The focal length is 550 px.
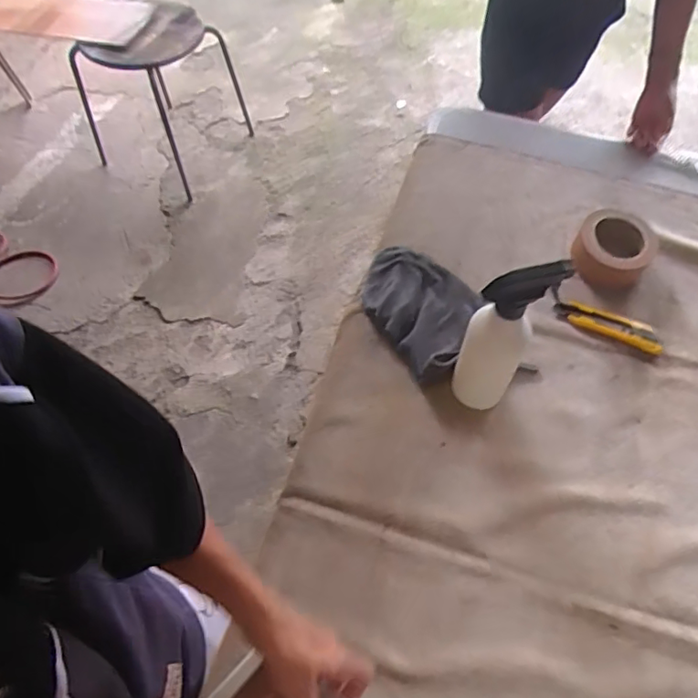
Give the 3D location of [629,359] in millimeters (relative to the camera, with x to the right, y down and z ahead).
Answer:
(382, 14, 754)

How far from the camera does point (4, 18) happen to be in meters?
1.721

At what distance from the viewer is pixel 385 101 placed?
2.314 metres

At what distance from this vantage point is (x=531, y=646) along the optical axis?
22.50 inches

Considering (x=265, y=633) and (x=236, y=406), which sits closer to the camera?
(x=265, y=633)

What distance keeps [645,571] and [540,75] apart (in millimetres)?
1002

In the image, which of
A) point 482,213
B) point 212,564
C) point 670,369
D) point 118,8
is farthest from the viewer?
point 118,8

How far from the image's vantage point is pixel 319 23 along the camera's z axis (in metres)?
2.532

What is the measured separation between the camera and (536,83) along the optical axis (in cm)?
118.1

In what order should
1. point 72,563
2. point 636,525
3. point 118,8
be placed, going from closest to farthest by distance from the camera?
point 72,563 < point 636,525 < point 118,8

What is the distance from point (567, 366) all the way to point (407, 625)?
1.293 ft

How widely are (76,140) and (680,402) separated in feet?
7.421

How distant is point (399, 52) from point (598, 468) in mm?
2301

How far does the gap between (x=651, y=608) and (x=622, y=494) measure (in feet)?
0.403

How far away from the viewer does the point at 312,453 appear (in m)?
0.693

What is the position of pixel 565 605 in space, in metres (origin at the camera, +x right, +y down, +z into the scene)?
(0.231, 0.274, 0.593)

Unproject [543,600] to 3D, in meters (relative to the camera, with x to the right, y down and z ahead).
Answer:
(0.208, 0.270, 0.595)

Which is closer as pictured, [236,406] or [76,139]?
[236,406]

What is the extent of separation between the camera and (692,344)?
75.5 cm

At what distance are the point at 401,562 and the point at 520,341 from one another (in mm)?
282

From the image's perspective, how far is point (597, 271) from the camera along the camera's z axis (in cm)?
83.5

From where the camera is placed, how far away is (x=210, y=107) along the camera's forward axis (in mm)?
2299

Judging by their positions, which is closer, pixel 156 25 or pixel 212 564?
pixel 212 564
